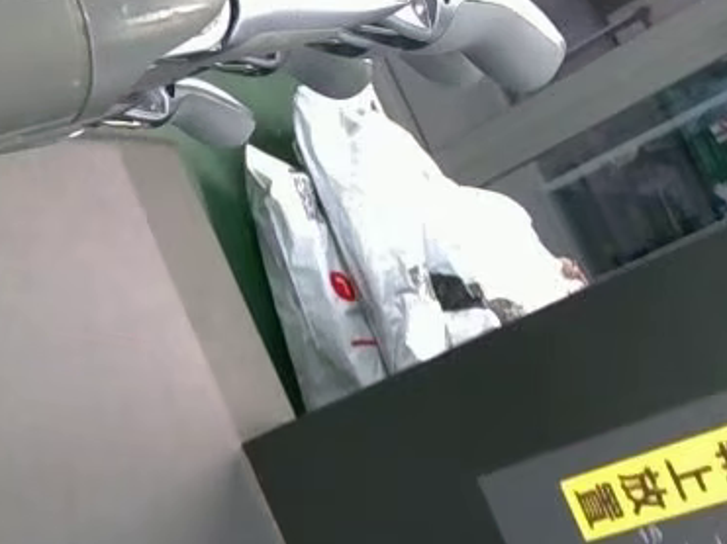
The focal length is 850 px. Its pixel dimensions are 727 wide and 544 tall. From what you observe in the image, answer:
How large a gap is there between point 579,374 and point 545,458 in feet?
0.10

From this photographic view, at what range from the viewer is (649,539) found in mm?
273

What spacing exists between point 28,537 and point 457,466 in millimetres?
145

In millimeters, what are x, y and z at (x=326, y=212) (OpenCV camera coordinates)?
(-20, -32, 462)

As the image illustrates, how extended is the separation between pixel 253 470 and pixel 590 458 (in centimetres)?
13.7

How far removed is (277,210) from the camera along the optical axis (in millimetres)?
451

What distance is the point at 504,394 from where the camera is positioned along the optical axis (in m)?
0.29

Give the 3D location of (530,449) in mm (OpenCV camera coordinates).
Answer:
(57, 61, 289)

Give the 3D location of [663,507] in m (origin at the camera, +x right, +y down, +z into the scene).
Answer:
(0.096, 0.076, 0.270)

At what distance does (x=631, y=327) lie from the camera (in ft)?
0.89

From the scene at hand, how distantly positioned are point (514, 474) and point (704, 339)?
7.9 centimetres

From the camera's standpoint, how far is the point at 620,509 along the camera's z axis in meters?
0.28

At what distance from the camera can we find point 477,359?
0.976 ft

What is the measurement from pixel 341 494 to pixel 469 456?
0.06 m

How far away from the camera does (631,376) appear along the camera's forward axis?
0.27 metres

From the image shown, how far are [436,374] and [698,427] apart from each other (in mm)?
89

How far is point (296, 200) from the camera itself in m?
0.46

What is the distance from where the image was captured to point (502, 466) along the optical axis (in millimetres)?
294
